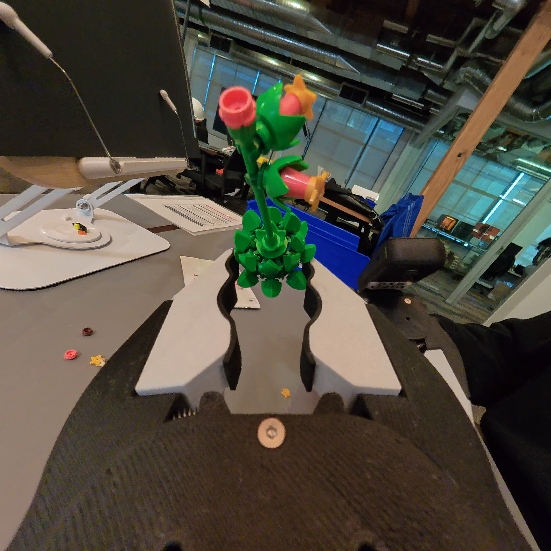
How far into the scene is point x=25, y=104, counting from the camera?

0.142 meters from the camera.

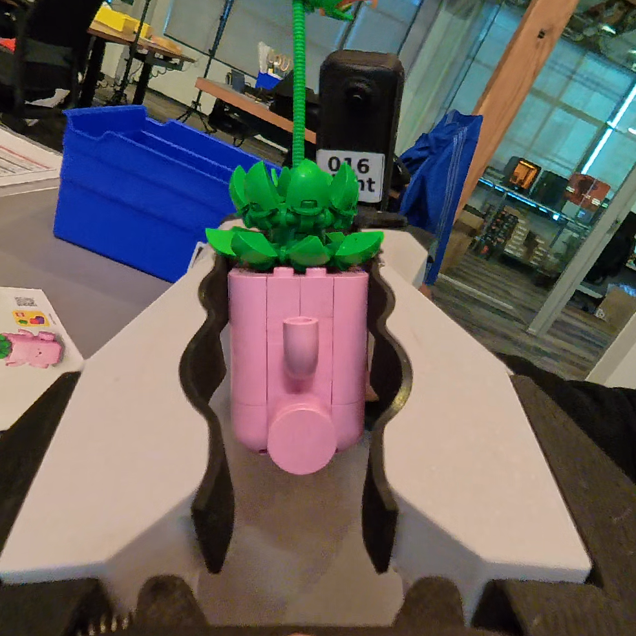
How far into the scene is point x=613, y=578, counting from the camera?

0.063 meters from the camera.

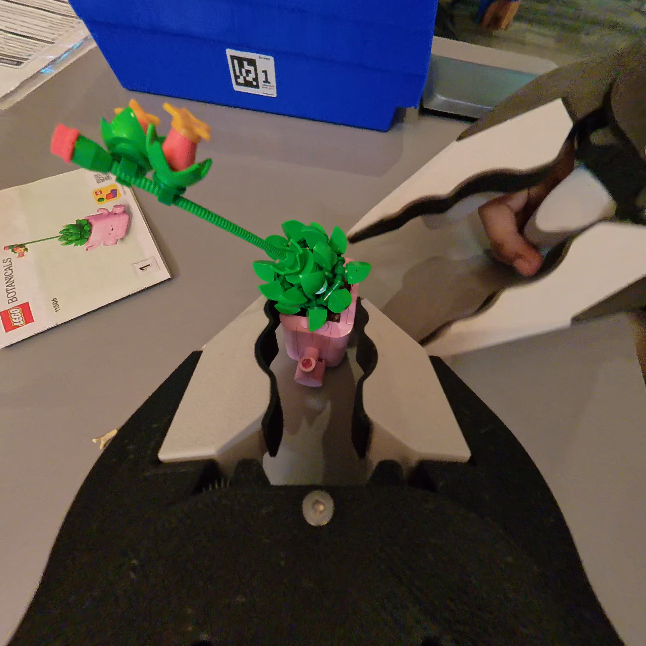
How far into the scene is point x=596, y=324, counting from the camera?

0.201 meters from the camera.

